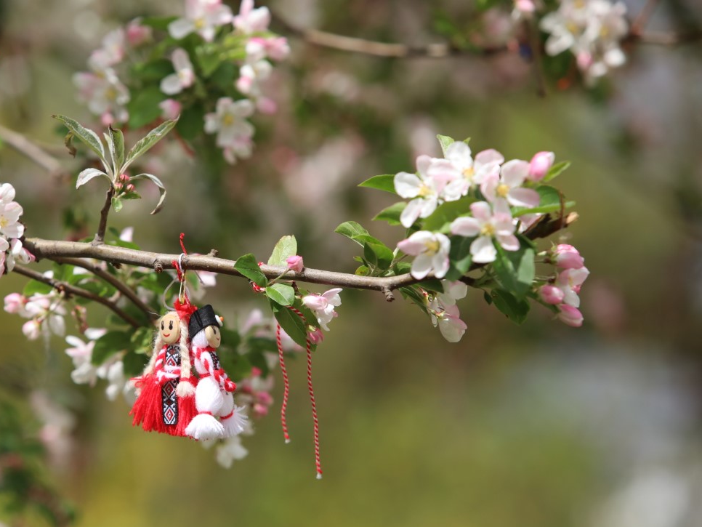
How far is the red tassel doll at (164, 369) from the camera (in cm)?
273.4
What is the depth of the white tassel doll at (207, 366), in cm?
273.5
